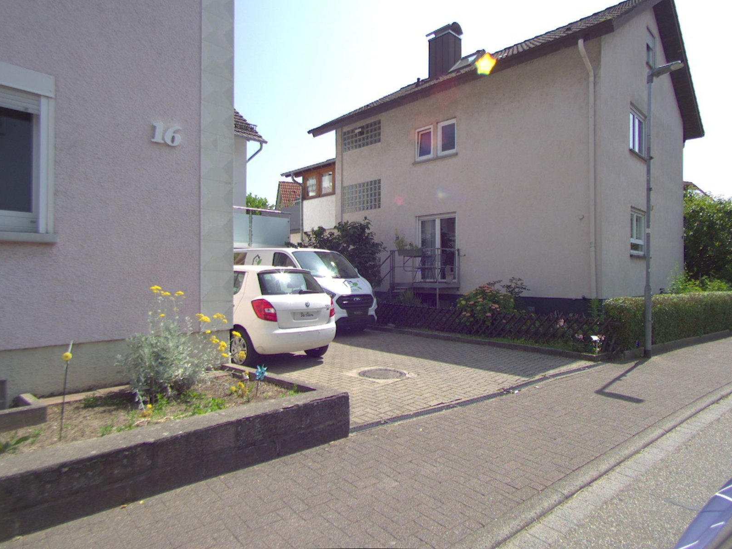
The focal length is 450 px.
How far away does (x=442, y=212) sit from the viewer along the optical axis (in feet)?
45.5

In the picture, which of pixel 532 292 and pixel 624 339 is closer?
pixel 624 339

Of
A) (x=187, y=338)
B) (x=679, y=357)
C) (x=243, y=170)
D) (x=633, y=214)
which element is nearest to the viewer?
(x=187, y=338)

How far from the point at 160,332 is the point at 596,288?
959 cm

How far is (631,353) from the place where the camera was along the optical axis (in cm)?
771

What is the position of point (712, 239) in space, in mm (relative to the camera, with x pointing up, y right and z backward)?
(1216, 12655, -16599)

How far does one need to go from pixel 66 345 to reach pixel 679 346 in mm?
9985

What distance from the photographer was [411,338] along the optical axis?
383 inches

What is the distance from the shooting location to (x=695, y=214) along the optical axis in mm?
17082

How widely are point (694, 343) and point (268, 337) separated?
8.40m

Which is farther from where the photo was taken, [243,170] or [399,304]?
[243,170]

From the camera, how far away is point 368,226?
16.1 meters

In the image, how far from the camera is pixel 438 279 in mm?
14042

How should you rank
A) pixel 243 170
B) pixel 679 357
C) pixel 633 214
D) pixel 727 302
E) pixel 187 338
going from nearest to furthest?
1. pixel 187 338
2. pixel 679 357
3. pixel 727 302
4. pixel 633 214
5. pixel 243 170

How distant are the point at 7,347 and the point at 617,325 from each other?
8453 mm

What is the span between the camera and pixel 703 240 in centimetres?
1716

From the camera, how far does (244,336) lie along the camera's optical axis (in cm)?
656

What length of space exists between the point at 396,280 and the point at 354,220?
3.00 meters

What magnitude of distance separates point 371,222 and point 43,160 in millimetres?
12441

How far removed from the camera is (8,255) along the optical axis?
3.81 meters

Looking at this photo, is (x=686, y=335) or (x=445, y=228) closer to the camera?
(x=686, y=335)

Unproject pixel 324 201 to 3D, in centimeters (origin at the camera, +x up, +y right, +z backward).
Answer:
(299, -177, -1918)

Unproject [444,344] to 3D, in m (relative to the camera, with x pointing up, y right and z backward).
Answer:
(-1.32, 1.54, -8.92)
